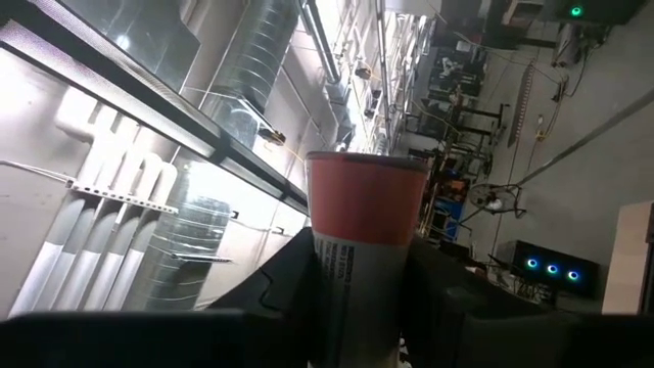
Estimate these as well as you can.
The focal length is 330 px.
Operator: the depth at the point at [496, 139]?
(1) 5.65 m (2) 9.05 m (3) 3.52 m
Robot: (1) 5.65 m
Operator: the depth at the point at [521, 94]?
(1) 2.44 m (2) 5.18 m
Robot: (2) 5.18 m
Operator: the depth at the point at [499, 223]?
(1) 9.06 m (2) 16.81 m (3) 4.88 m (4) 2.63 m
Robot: (3) 4.88 m
